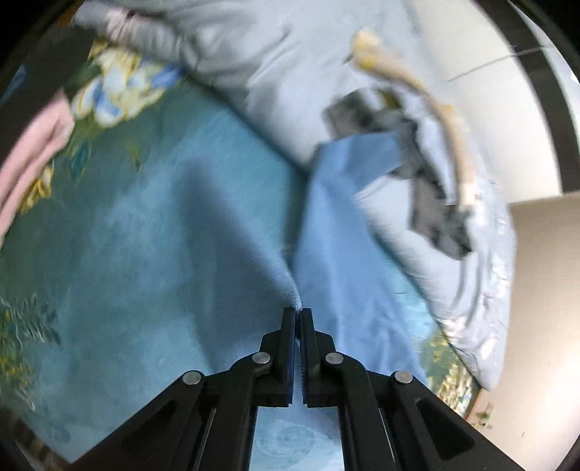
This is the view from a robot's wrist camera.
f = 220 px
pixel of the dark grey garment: (431, 196)
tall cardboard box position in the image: not in this picture
